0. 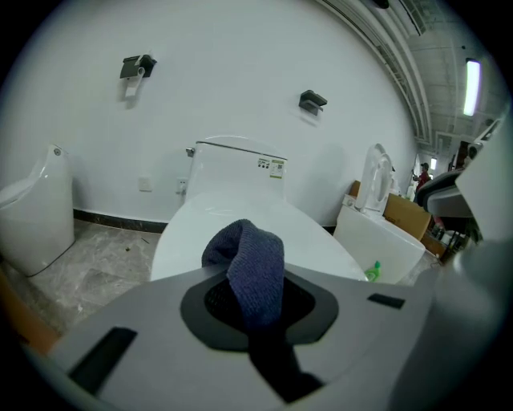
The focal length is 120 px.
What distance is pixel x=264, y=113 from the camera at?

It's about 0.639 m away.

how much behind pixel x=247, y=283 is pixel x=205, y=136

Approximately 0.546 m.

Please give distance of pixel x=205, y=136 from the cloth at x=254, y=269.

My estimate is 0.739 m.

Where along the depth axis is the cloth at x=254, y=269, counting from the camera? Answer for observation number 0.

0.064 m, roughly.

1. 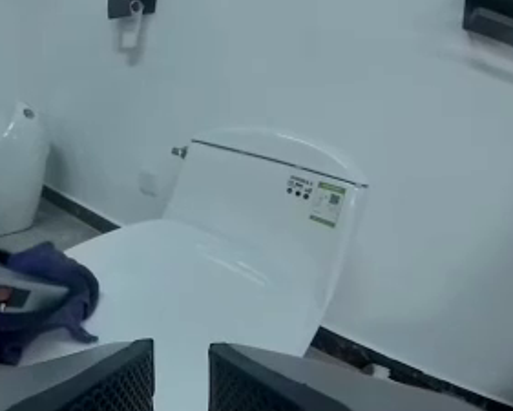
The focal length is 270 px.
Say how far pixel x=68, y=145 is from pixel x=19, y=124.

It's about 0.326 m.

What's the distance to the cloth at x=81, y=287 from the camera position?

Somewhere near 0.243 m.

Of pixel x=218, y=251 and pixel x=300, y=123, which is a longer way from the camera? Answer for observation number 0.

It would be pixel x=300, y=123.

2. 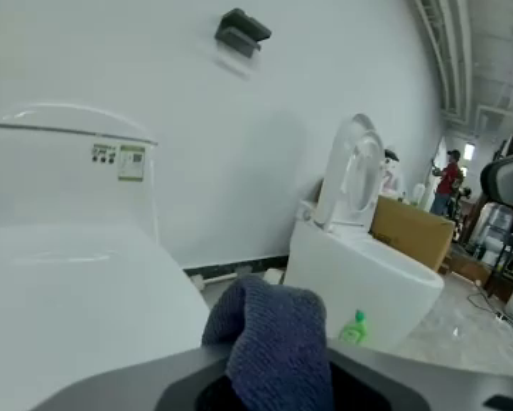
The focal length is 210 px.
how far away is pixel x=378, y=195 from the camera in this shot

1.047 m.

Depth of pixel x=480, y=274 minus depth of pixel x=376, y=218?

Pixel x=480, y=274 is farther by 0.983 m.

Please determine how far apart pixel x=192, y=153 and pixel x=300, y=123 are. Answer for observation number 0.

It's about 0.735 m.

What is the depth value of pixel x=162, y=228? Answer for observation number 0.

I'd say 0.718 m.

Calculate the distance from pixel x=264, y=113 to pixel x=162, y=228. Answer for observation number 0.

1.017 m

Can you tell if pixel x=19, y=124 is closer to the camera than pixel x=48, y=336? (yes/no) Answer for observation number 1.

no

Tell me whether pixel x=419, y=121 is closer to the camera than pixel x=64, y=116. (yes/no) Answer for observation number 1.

yes

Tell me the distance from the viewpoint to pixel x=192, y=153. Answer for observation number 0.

It's roughly 0.371 m from the lens.

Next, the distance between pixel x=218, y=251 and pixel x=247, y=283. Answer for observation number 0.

Roughly 0.046 m in a straight line.

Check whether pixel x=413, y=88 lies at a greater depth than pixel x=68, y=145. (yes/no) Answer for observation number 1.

no

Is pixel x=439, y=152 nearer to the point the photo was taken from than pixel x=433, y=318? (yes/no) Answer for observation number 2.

no

